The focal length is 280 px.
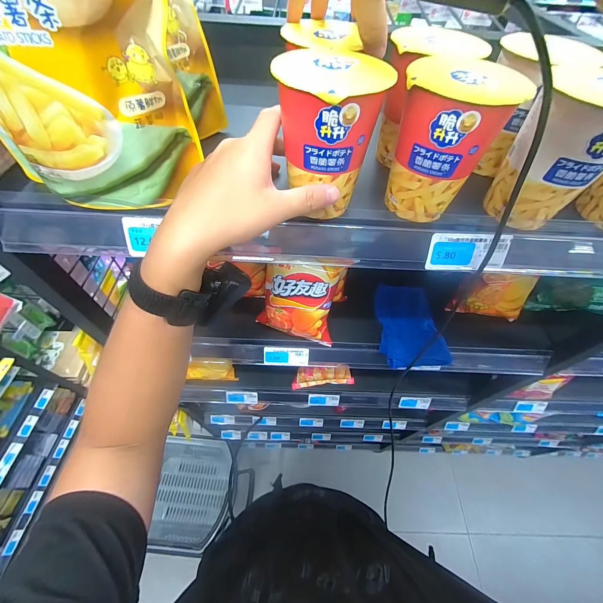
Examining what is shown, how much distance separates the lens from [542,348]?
0.511 m

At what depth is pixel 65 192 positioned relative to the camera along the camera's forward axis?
0.262 meters

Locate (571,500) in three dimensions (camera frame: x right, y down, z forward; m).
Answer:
(1.276, 0.940, 1.327)

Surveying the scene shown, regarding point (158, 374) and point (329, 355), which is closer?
point (158, 374)

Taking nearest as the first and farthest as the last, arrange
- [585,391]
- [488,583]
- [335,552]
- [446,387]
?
1. [335,552]
2. [446,387]
3. [585,391]
4. [488,583]

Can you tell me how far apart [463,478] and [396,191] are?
1.732 meters

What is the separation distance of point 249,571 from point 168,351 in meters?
0.227

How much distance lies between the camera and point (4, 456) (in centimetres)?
112.5

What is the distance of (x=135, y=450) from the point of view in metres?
0.267

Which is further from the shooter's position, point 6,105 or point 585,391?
point 585,391

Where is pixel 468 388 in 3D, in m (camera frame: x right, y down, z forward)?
(0.452, 0.234, 0.760)

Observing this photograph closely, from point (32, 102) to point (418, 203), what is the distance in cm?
30.8

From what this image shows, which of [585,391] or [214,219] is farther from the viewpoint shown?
[585,391]

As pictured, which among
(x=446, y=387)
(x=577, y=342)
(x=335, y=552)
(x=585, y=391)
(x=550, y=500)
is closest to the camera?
(x=335, y=552)

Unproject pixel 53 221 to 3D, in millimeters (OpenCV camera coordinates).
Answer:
(-275, -89, 312)

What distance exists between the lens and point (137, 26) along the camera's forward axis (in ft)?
0.633

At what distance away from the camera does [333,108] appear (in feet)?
0.622

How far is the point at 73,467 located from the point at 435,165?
0.416 metres

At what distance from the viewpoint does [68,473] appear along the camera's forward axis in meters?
0.258

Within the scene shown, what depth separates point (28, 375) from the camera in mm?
1284

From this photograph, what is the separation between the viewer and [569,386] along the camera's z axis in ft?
3.177

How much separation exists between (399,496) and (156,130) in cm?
179.6

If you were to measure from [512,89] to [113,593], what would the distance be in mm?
465
